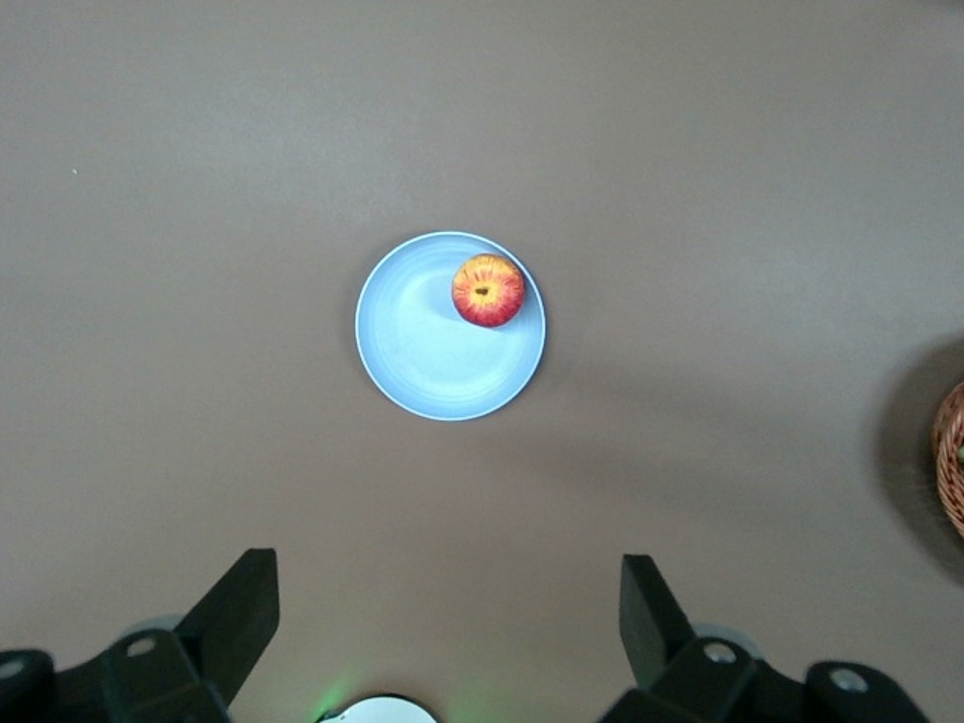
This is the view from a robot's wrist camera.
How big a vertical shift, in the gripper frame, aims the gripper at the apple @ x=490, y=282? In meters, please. 0.109m up
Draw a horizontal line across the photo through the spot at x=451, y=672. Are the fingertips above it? yes
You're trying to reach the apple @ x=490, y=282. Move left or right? right
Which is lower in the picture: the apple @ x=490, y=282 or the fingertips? the fingertips
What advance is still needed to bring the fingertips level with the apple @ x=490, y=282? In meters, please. 0.412m
